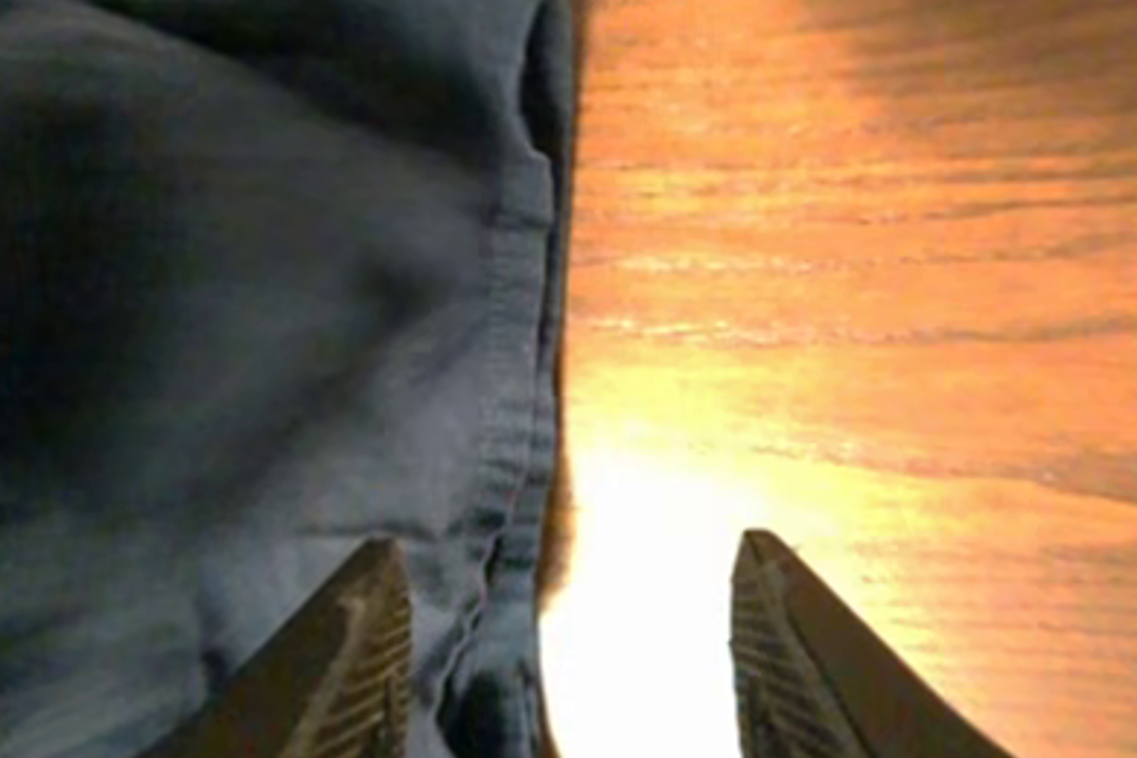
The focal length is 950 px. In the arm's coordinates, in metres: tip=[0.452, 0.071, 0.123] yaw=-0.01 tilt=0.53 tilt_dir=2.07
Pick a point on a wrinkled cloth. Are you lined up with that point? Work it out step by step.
Wrinkled cloth: at (115, 170)
Spot straight below the gripper: (723, 427)
Offset right in the picture ≈ -0.168 m
Offset up in the picture ≈ 0.066 m
Picture right, in the arm's axes = (cos(yaw), sin(yaw)) = (cos(-0.01), sin(-0.01)) = (1.000, -0.010)
Picture up, in the arm's axes = (-sin(yaw), cos(yaw)) = (0.010, 1.000)
Move = offset right × picture right + offset up × picture up = -0.168 × (1.000, -0.010) + 0.066 × (0.010, 1.000) = (-0.167, 0.068) m
New position = tip + move = (0.452, 0.071) + (-0.167, 0.068) = (0.285, 0.139) m
Length of the move = √((-0.167)² + 0.068²) = 0.180 m
Lined up (within 0.02 m)? 0.180 ≥ 0.02, so no
